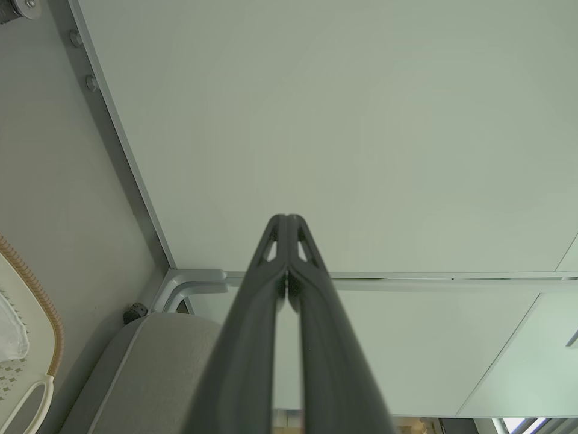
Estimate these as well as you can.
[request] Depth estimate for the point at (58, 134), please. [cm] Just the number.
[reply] 56.7
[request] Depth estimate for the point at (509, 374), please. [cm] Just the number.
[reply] 112.3
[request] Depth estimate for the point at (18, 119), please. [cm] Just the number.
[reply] 47.8
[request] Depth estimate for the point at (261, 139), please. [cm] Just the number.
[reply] 65.2
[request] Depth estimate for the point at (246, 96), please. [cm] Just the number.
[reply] 59.6
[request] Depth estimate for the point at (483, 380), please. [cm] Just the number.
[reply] 116.2
